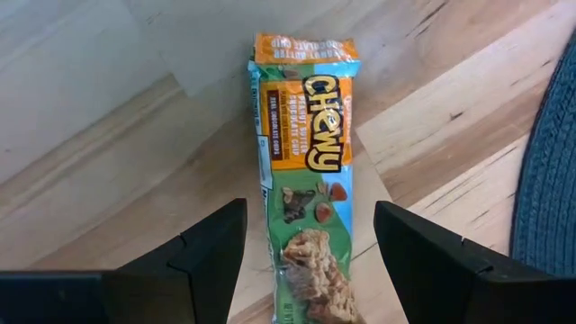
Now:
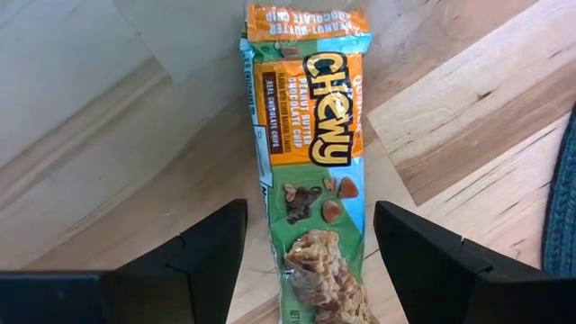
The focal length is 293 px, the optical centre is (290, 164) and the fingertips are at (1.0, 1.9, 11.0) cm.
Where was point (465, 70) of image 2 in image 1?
[440, 94]
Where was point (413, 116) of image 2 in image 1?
[395, 132]
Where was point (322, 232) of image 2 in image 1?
[315, 231]
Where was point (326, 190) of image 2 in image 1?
[319, 194]
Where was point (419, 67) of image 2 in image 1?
[401, 90]
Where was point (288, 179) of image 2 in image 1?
[286, 183]
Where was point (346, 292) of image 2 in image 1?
[335, 287]
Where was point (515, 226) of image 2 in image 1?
[486, 232]
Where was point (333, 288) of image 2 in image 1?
[323, 283]
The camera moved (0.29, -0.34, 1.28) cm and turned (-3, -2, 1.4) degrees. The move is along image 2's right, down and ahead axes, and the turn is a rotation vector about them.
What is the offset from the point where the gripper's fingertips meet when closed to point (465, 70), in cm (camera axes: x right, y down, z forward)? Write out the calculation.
In image 1: (440, 94)
Lens distortion: small
Corrected for the turn = (440, 94) rotated by (3, 2, -1.4) degrees = (453, 72)
Shift in x = 453 − 465 = -12 px
Pixels from centre = 453 − 290 = 163 px
Depth = (focal length × move right − pixels from centre × move ahead) / shift = (293 × 0.29 − 163 × 1.28) / (-12) = (84.97 − 208.64) / (-12) = -123.67 / (-12) = 10.3 cm
Right of the camera = (x − centre x) × depth / focal length = (465 − 290) × 10.3 / 293 = 6.2 cm
Down from the camera = (y − centre y) × depth / focal length = (70 − 164) × 10.3 / 293 = -3.3 cm
From the fingertips = (right, down, depth) − fingertips = (6.2, -3.3, 10.3) − (1.0, 1.9, 11.0) = (5.2, -5.2, -0.7) cm
Is that point where the fingertips would close? no
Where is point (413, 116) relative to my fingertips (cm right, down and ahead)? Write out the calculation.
In image 1: (395, 132)
Lens distortion: small
Corrected for the turn = (395, 132) rotated by (3, 2, -1.4) degrees = (407, 113)
Shift in x = 407 − 413 = -6 px, too small to triangulate
Depth ≈ 10.5 cm
Right of the camera = (x − centre x) × depth / focal length = (413 − 290) × 10.5 / 293 = 4.4 cm
Down from the camera = (y − centre y) × depth / focal length = (116 − 164) × 10.5 / 293 = -1.7 cm
From the fingertips = (right, down, depth) − fingertips = (4.4, -1.7, 10.5) − (1.0, 1.9, 11.0) = (3.4, -3.6, -0.5) cm
Is that point where the fingertips would close? no
